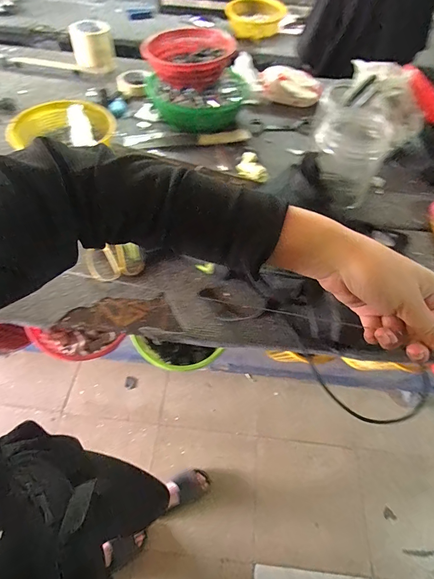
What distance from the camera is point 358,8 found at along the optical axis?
3.286 feet

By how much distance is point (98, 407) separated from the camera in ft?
4.531

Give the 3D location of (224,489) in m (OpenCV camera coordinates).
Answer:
(0.026, 0.732, 1.224)

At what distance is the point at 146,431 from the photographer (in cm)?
133.2

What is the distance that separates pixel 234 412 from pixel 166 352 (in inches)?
25.37

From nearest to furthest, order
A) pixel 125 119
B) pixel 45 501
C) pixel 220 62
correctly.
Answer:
1. pixel 45 501
2. pixel 220 62
3. pixel 125 119

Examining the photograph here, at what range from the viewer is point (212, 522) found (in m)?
1.169

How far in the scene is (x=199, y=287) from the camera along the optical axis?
1.751 ft

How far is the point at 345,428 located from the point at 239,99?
1.268 meters

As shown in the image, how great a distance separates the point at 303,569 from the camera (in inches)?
43.45

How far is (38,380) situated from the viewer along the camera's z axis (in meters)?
1.424

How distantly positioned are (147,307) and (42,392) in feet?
3.801

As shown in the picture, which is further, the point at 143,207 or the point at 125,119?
the point at 125,119

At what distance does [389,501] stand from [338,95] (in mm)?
1349

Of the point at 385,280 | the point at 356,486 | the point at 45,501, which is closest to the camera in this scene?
the point at 385,280

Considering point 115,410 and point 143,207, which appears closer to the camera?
point 143,207

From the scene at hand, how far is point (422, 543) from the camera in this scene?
117.3 centimetres

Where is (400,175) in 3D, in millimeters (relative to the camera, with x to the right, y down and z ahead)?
(389, -241, 710)

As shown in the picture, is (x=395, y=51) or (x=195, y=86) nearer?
(x=195, y=86)

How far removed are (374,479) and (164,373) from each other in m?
0.909

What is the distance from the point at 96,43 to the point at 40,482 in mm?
979

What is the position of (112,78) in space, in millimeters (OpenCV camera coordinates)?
(-274, -554, 881)

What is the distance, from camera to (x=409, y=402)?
1.366 meters
